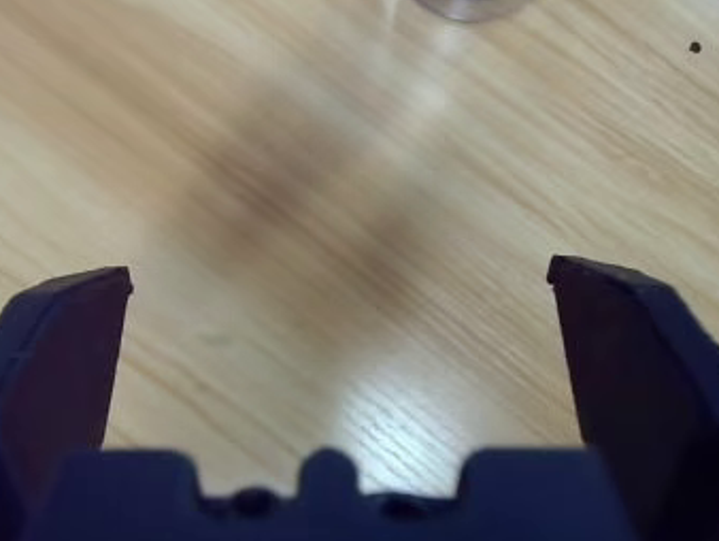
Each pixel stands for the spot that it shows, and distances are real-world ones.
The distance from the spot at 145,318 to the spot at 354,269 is 3 in.
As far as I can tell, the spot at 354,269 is 10 in from the camera.
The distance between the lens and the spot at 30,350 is 3 in.
